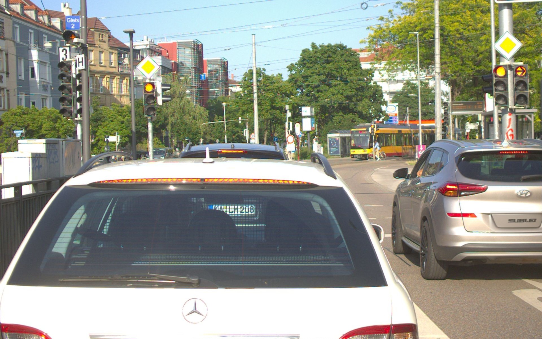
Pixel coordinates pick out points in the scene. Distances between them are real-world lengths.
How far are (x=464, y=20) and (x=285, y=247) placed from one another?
66.9 metres

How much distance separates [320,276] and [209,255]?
398 millimetres

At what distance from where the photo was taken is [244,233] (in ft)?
12.0

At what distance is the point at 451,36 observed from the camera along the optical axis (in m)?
72.8

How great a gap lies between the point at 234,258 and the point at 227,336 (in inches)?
10.4

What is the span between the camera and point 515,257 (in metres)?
10.4

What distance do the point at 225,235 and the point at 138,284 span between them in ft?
2.95

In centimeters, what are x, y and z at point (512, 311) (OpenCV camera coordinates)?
(238, 141, 944)

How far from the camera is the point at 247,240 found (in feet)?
11.6

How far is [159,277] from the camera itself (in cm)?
334

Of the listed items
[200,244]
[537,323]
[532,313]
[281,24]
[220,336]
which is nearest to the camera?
[220,336]

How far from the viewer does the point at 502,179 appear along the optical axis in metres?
10.4

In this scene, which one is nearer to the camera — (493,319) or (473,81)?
(493,319)

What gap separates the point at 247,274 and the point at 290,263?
20cm

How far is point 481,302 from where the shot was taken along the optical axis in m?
9.90

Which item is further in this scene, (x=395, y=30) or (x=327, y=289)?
(x=395, y=30)

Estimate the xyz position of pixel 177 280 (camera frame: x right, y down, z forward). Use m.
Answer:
(-0.33, 0.40, 3.42)

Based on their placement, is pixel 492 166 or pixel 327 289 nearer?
pixel 327 289

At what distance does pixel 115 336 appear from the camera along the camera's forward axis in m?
3.32

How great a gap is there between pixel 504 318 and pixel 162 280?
241 inches

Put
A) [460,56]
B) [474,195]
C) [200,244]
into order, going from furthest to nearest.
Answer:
[460,56], [474,195], [200,244]

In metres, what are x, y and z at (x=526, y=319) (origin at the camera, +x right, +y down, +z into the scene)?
(2.34, 1.39, 8.82)

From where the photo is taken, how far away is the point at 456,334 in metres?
8.12
